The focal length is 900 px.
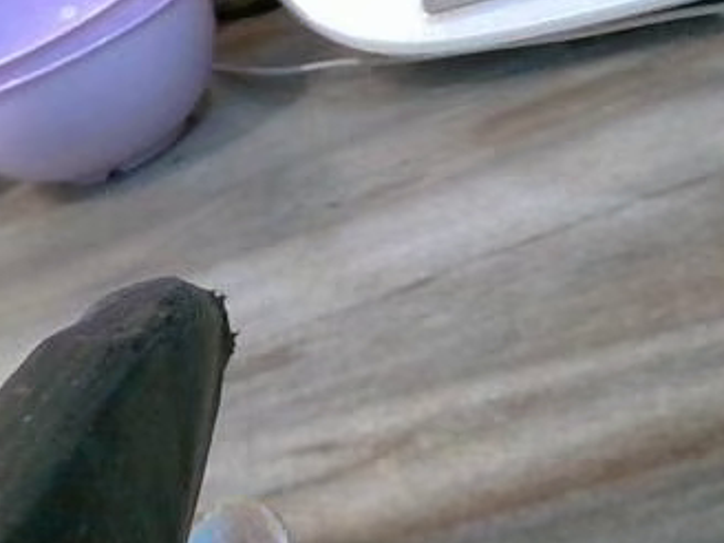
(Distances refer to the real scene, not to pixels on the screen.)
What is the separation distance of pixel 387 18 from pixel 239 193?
0.089 meters

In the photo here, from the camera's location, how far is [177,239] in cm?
34.3

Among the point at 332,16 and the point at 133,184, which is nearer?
the point at 332,16

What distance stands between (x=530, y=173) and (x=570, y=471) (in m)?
0.123

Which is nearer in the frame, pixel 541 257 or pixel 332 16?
pixel 541 257

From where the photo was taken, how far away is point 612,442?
7.52 inches

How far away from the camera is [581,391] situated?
206mm

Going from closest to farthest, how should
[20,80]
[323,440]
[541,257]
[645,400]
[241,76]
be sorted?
1. [645,400]
2. [323,440]
3. [541,257]
4. [20,80]
5. [241,76]

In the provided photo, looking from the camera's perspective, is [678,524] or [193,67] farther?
[193,67]

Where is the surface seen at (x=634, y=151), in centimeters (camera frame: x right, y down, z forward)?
(8.6, -3.8, 27.5)

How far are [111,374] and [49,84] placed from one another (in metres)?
0.306

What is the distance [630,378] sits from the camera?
204mm

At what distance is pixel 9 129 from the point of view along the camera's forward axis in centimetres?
36.6

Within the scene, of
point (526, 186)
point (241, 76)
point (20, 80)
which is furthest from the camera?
point (241, 76)

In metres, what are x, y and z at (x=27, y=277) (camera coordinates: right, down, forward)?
(-0.133, 0.002, 0.366)

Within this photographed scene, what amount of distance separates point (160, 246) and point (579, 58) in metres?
0.175

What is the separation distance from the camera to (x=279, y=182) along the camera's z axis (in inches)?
13.77

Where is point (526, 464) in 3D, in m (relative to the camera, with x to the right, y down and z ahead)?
(0.037, 0.043, 0.196)

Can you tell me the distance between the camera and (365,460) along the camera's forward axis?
0.706ft

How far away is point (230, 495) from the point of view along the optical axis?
0.223m

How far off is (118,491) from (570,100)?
0.887ft

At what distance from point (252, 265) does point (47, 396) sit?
9.37 inches

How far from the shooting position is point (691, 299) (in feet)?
0.708
